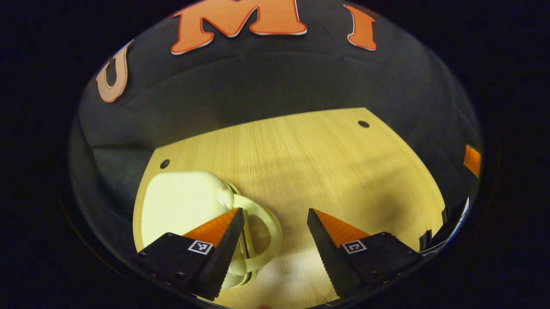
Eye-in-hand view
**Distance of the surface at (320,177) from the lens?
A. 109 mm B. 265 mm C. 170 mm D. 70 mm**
B

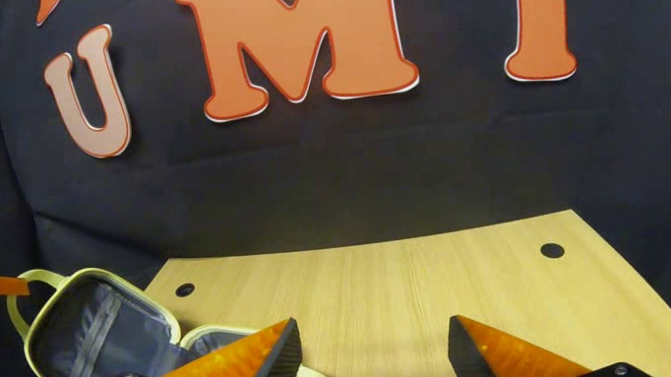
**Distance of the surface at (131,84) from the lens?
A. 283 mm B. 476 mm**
B

